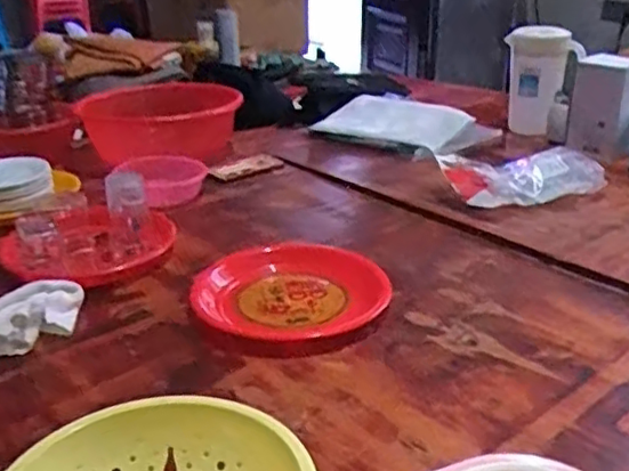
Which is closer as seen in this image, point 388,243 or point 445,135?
point 388,243

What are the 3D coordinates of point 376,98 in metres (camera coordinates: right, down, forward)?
(0.152, -0.337, 1.729)

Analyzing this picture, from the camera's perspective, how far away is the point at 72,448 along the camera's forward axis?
0.64 m

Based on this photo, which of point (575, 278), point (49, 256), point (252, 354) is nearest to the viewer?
point (252, 354)

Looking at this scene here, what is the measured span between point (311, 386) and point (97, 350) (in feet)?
0.88

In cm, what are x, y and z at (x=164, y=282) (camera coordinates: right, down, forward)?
(-22.2, 7.0, 105.8)

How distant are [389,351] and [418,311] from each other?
0.09m

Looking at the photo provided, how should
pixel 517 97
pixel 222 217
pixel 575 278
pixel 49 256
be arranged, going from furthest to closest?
1. pixel 517 97
2. pixel 222 217
3. pixel 49 256
4. pixel 575 278

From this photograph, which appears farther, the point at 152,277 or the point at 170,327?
the point at 152,277

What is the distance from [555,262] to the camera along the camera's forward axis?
103.0 cm

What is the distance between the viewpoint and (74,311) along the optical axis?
94.6 cm

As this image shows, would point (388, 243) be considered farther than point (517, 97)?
No

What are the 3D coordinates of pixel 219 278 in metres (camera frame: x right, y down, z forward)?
(-0.132, 0.061, 0.992)

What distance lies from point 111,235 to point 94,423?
0.58 meters

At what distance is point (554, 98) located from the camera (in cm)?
159.2

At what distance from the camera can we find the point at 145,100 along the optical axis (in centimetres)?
164.1

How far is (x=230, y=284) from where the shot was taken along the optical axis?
99.4 cm

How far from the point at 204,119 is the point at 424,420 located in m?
0.96

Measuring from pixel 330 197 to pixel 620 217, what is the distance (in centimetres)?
52.2

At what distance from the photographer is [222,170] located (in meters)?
1.42

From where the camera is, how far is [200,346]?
0.86m

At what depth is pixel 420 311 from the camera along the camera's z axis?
915mm

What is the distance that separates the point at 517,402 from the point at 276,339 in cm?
29.3
